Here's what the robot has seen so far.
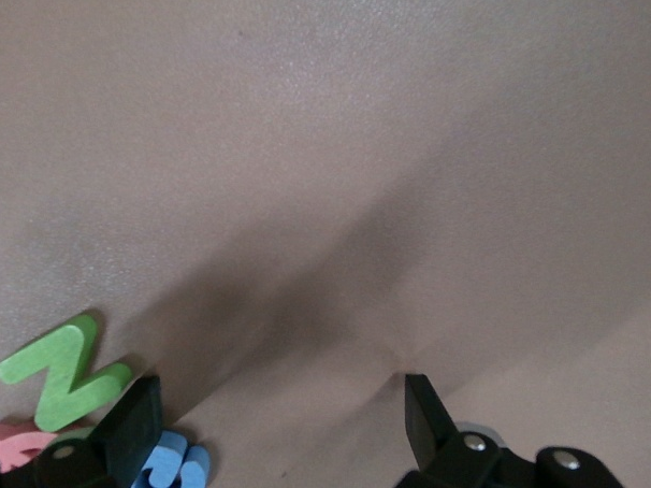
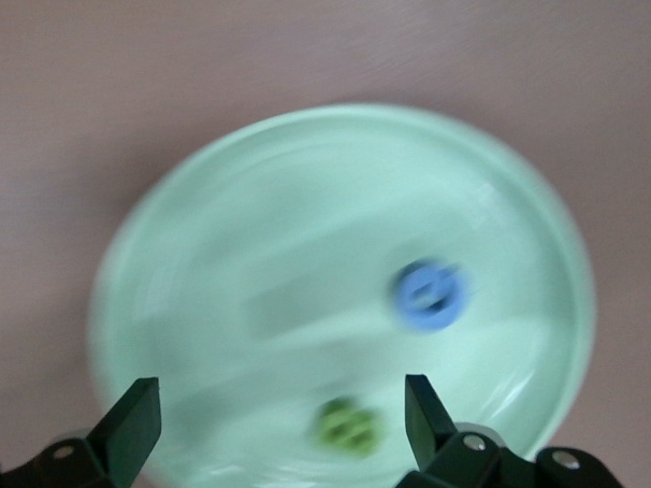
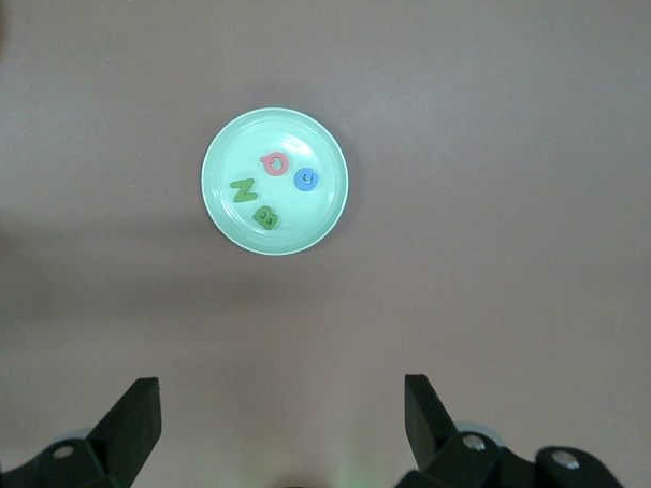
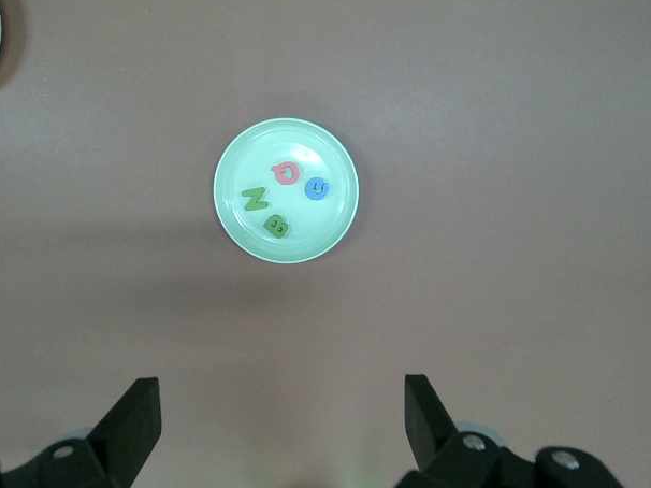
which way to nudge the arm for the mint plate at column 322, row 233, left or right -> right
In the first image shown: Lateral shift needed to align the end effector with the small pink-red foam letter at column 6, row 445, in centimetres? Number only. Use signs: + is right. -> -9.2
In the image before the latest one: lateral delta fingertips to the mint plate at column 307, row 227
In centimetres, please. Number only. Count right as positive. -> +1.2
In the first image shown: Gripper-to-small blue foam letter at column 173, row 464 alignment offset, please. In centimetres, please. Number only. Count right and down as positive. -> (-3.6, +1.8)
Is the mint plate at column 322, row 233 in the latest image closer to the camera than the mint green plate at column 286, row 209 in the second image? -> No
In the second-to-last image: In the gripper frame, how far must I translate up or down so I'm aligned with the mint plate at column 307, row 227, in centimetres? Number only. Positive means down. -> -1.7
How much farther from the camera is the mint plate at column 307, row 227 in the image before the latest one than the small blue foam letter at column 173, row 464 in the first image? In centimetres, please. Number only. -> 44.3
